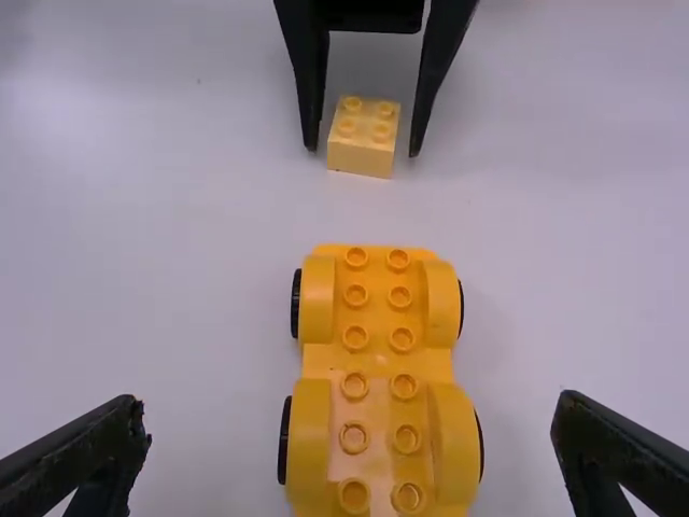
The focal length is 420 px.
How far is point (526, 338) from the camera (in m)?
0.172
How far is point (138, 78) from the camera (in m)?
0.246
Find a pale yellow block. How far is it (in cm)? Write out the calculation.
Location: (362, 137)
Opposite edges: (357, 172), (367, 99)
Apparent size = √((367 − 357)² + (172 − 99)²) = 74 px
Real size ≈ 3.8 cm
Depth = focal length × real size / apparent size = 420 × 3.8 / 74 = 21.6 cm
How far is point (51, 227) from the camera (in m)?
0.189
